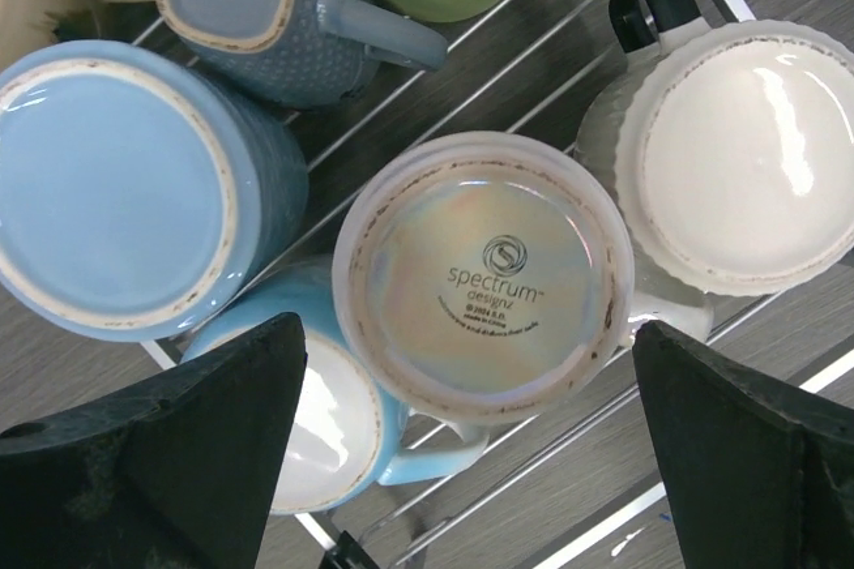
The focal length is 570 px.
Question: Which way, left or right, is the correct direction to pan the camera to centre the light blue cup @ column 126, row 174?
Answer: Left.

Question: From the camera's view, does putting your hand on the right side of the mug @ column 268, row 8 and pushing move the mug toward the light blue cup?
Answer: Yes.

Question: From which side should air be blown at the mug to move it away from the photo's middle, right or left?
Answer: Right.

